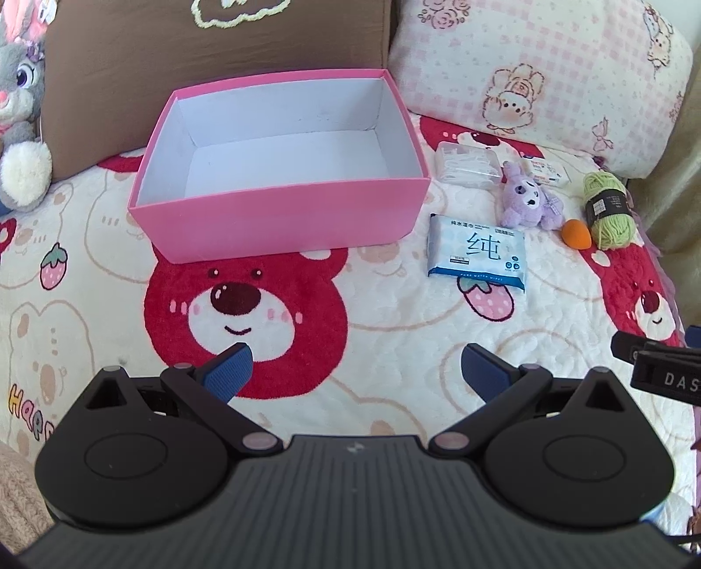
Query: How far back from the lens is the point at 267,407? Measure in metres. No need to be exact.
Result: I'd estimate 0.28 metres.
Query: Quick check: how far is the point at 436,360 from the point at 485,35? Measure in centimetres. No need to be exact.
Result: Straight line: 45 centimetres.
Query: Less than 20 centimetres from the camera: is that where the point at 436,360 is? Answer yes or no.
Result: No.
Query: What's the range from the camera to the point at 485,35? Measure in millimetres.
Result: 355 millimetres or so.
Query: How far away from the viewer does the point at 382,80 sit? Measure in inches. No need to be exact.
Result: 15 inches.
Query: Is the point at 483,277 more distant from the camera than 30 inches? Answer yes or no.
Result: No.
